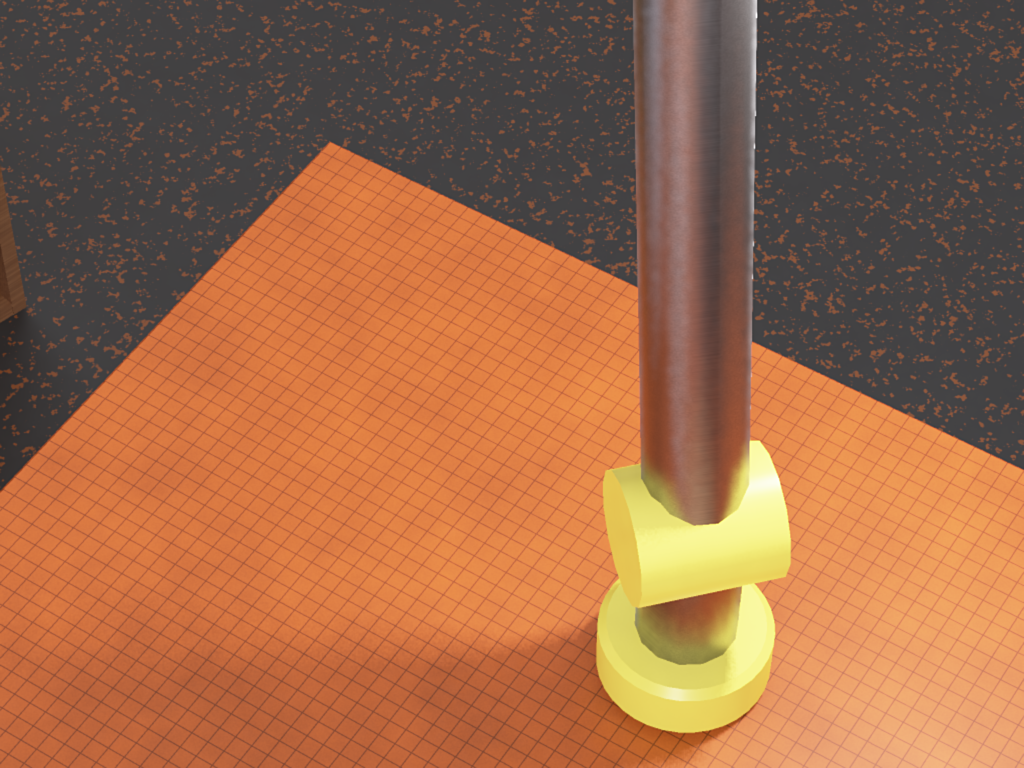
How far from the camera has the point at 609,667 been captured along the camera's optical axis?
140.5 centimetres

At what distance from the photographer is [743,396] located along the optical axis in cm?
128.4

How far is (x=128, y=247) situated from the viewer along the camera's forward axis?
2.572m

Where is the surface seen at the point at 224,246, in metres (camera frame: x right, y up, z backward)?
(-0.252, 0.120, -2.573)

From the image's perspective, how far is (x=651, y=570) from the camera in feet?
4.323

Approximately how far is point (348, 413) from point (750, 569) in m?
0.290

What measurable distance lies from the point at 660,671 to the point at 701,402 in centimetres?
17.8

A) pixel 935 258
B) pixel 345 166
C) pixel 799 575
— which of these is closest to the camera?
pixel 799 575

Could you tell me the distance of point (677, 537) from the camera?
131.7 centimetres

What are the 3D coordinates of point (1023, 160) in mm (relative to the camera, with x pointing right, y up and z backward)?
(460, 201, -2645)

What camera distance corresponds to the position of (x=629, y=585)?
1.349 metres

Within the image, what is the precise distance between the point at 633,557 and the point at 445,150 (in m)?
1.358

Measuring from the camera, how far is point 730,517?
132.1cm

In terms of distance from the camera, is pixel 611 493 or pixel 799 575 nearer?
pixel 611 493

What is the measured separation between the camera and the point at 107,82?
2702mm

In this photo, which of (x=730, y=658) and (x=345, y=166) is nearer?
(x=730, y=658)

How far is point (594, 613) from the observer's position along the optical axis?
1458 millimetres

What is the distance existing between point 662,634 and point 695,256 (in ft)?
0.776

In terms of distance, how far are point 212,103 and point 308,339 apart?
1.151 meters

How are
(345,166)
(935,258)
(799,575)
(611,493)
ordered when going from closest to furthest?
(611,493), (799,575), (345,166), (935,258)

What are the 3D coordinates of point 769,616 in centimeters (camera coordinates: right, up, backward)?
(12.4, -11.2, -141.7)

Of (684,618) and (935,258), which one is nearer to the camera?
(684,618)

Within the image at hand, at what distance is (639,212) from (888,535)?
1.085 feet
